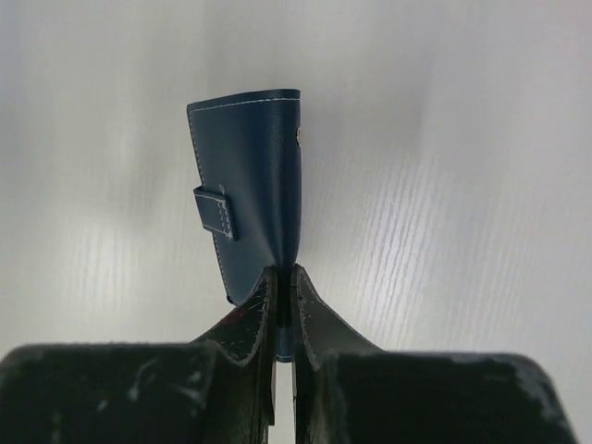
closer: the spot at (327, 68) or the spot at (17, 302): the spot at (327, 68)
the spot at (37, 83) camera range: 23 cm
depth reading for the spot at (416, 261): 23 cm
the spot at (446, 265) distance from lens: 23 cm
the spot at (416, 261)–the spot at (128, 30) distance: 23 cm
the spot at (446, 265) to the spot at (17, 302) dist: 30 cm
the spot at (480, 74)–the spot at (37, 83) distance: 27 cm
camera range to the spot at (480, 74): 21 cm
